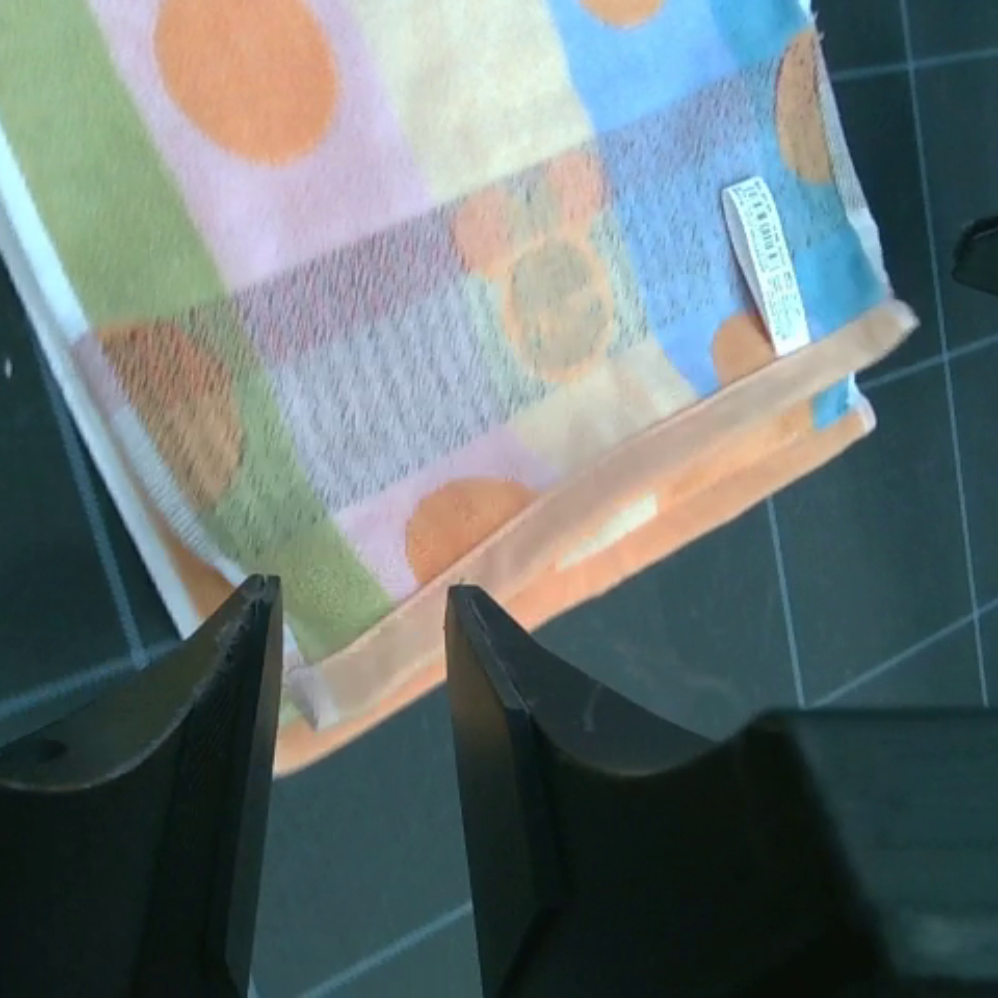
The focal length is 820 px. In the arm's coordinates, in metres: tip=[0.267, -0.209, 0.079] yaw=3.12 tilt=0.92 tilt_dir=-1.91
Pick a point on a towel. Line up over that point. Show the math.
Towel: at (396, 306)
Going straight down, the gripper lands at: (269, 571)
Gap right in the picture ≈ 0.032 m
Gap up in the picture ≈ 0.069 m
Picture right, in the arm's axes = (cos(yaw), sin(yaw)) = (cos(3.12), sin(3.12)) = (-1.000, 0.022)
Picture up, in the arm's axes = (-sin(yaw), cos(yaw)) = (-0.022, -1.000)
Move = gap right * picture right + gap up * picture up = 0.032 * (-1.000, 0.022) + 0.069 * (-0.022, -1.000) = (-0.034, -0.068) m
Target = tip + move = (0.267, -0.209) + (-0.034, -0.068) = (0.233, -0.277) m
Distance to move = sqrt((-0.034)^2 + (-0.068)^2) = 0.076 m
Already lined up (within 0.02 m)? 0.076 >= 0.02, so no
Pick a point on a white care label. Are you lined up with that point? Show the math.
White care label: at (747, 202)
Going straight down, the gripper lands at: (269, 571)
Gap right in the picture ≈ 0.149 m
Gap up in the picture ≈ 0.111 m
Picture right, in the arm's axes = (cos(yaw), sin(yaw)) = (cos(3.12), sin(3.12)) = (-1.000, 0.022)
Picture up, in the arm's axes = (-sin(yaw), cos(yaw)) = (-0.022, -1.000)
Move = gap right * picture right + gap up * picture up = 0.149 * (-1.000, 0.022) + 0.111 * (-0.022, -1.000) = (-0.151, -0.108) m
Target = tip + move = (0.267, -0.209) + (-0.151, -0.108) = (0.116, -0.317) m
Distance to move = sqrt((-0.151)^2 + (-0.108)^2) = 0.186 m
Lined up (within 0.02 m)? 0.186 >= 0.02, so no
